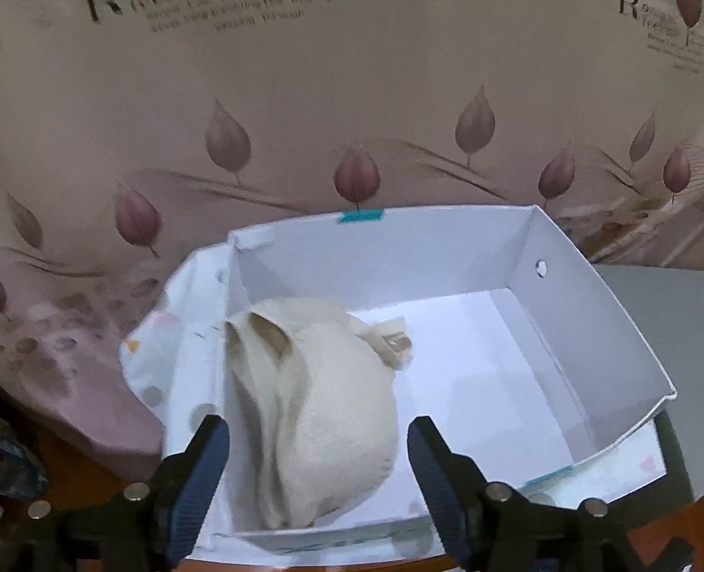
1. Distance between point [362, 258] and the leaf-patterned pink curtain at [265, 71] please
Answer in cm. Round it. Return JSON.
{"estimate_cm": 22}
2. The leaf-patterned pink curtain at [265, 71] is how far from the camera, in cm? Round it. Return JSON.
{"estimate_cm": 32}
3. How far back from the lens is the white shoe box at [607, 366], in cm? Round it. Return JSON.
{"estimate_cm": 24}
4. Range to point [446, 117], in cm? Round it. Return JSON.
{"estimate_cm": 38}
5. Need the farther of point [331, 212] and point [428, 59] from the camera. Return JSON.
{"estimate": "point [331, 212]"}
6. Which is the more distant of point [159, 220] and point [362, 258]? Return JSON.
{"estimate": "point [159, 220]"}
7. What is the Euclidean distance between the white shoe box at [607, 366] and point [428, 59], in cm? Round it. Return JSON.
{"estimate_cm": 35}
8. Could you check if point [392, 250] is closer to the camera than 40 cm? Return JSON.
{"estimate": true}
